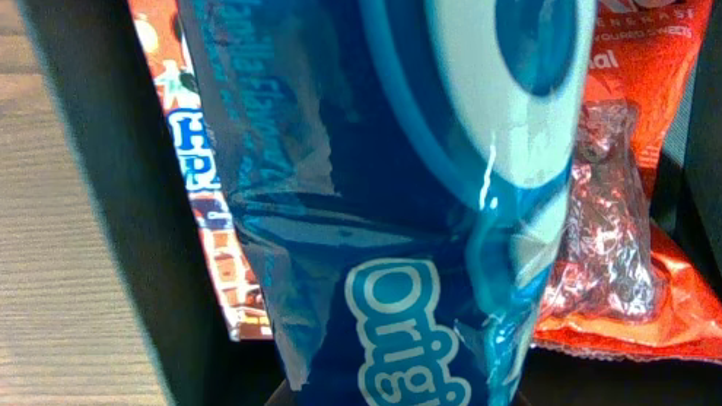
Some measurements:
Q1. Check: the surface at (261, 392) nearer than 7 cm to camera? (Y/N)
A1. N.

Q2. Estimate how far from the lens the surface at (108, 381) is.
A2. About 27.2 cm from the camera.

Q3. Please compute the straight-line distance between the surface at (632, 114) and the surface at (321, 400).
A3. They're about 12.9 cm apart.

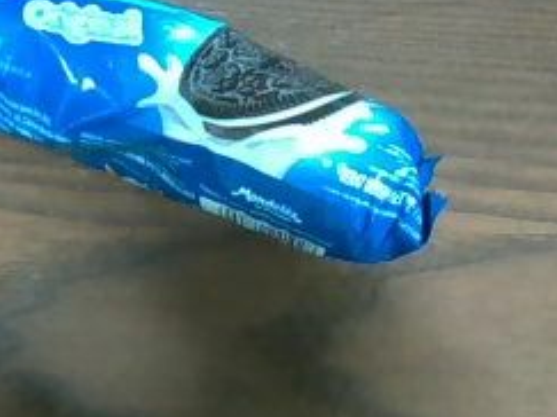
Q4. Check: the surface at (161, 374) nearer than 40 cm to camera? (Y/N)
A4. Y.

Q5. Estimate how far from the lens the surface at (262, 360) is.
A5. About 20.3 cm from the camera.

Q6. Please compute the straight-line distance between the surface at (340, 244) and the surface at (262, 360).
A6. They're about 4.0 cm apart.

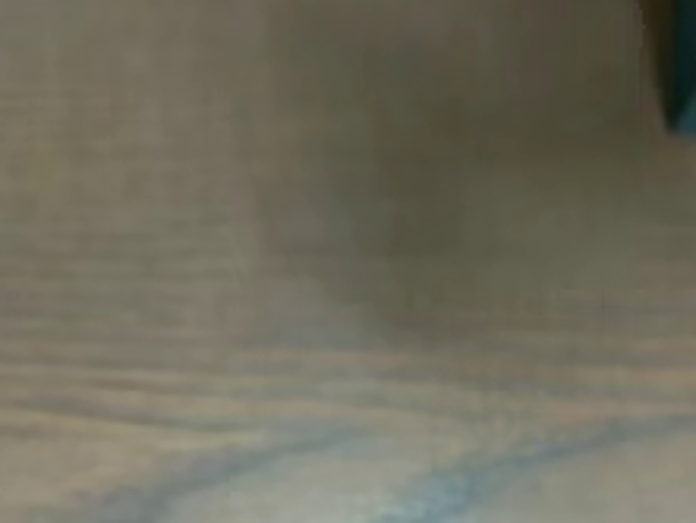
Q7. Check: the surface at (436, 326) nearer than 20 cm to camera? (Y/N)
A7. N.

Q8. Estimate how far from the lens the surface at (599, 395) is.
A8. About 29.5 cm from the camera.

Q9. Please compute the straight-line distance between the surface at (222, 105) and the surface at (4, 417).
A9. They're about 11.5 cm apart.

